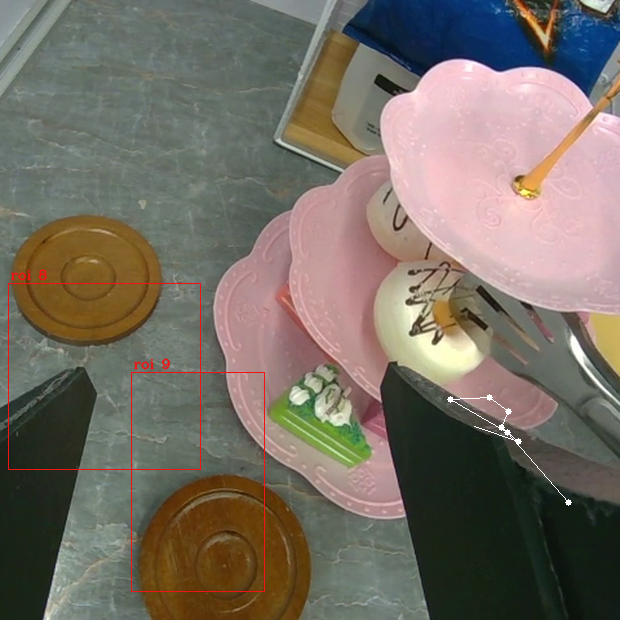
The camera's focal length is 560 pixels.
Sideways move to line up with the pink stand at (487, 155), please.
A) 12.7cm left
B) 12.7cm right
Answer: B)
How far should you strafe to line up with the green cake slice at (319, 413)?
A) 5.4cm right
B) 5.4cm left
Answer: A)
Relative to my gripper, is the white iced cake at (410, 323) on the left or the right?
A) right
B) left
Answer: A)
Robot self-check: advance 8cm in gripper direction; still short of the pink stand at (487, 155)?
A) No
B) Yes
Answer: B)
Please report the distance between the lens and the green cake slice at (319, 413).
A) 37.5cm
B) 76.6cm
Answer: A)
